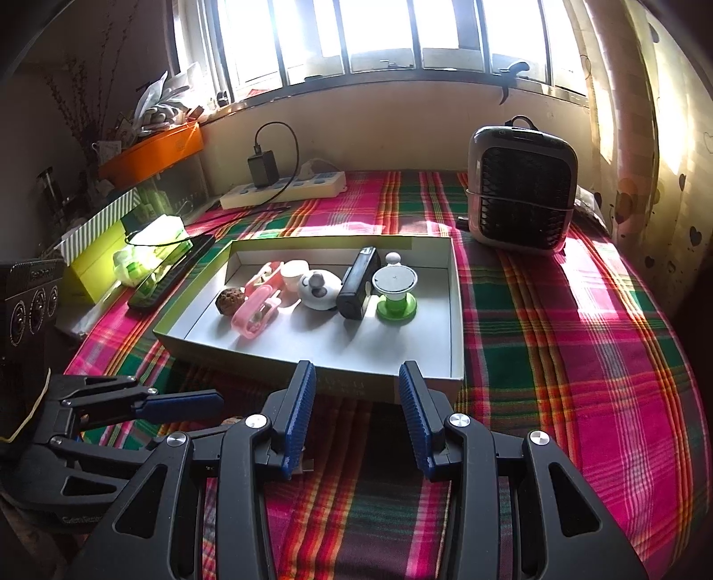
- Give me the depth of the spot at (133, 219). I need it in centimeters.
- 47.8 cm from the camera.
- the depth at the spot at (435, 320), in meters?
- Depth: 0.210 m.
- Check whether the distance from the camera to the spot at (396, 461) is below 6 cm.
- No
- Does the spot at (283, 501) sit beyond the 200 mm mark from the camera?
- No
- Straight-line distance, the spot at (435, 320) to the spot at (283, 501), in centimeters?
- ~16.9 cm
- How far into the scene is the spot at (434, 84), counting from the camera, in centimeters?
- It's 38.6 cm away.
